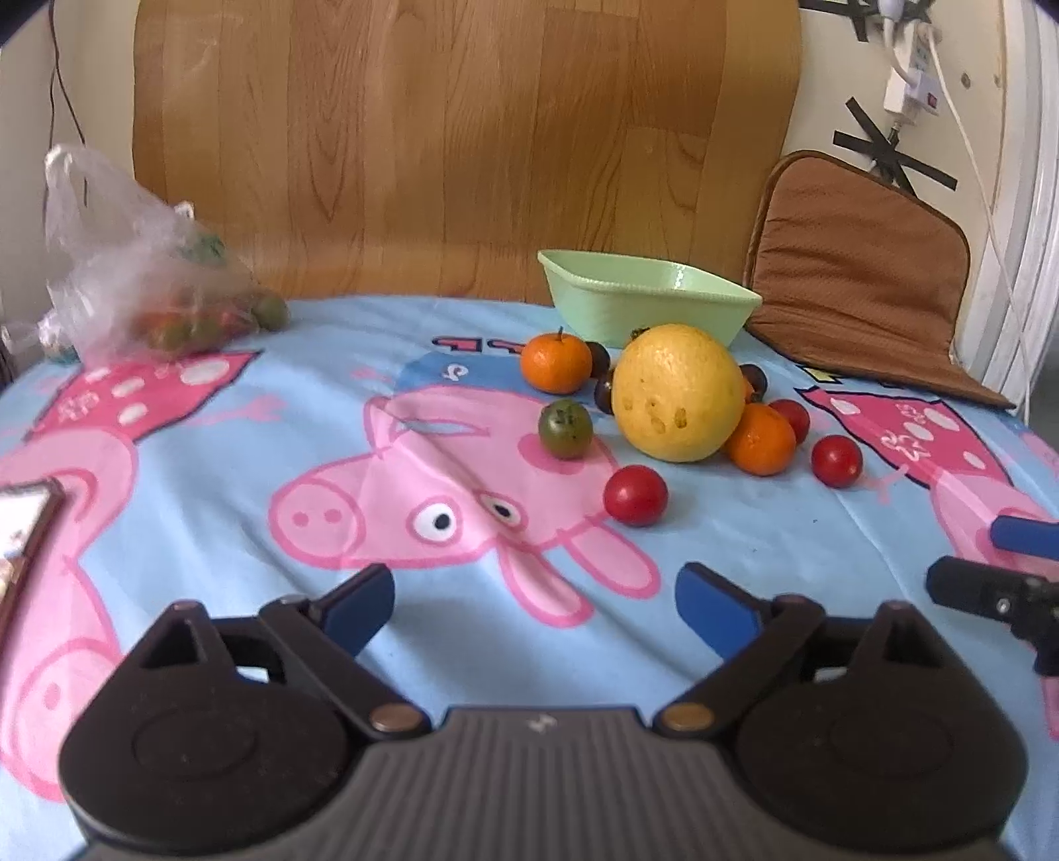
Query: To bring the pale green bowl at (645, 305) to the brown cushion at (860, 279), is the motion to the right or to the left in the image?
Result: Right.
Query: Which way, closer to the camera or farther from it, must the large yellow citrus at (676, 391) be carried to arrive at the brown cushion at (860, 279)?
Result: Farther.
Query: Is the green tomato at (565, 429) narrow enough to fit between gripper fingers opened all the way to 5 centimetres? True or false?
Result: True.
